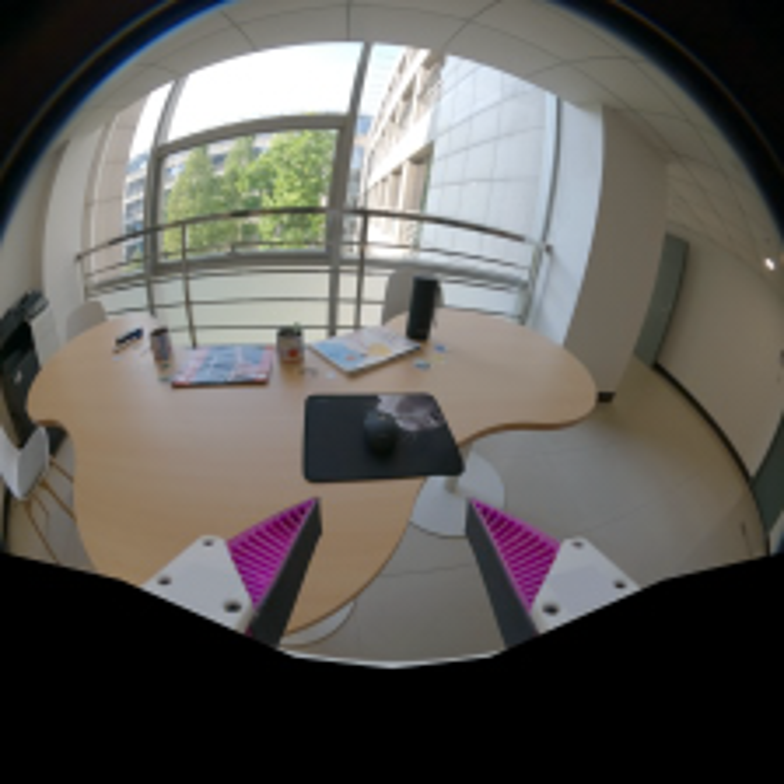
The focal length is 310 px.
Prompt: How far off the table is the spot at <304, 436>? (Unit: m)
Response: 0.000 metres

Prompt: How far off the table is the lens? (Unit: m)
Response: 0.406 metres

